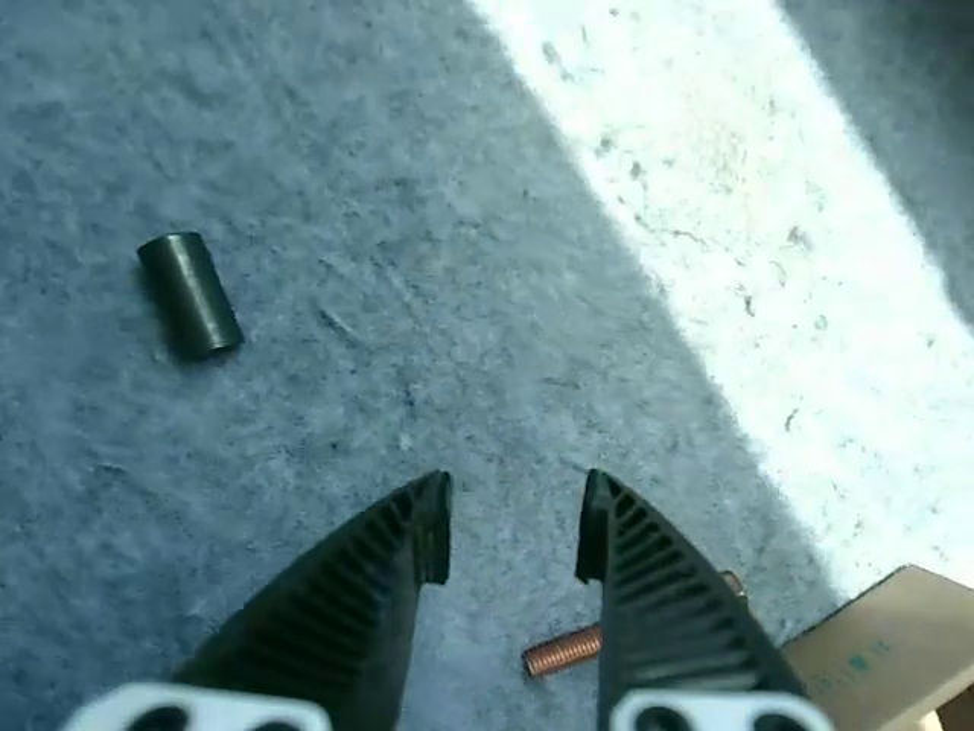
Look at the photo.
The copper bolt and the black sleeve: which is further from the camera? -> The copper bolt.
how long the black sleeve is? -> 1.4 inches.
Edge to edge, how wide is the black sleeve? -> 0.8 inches.
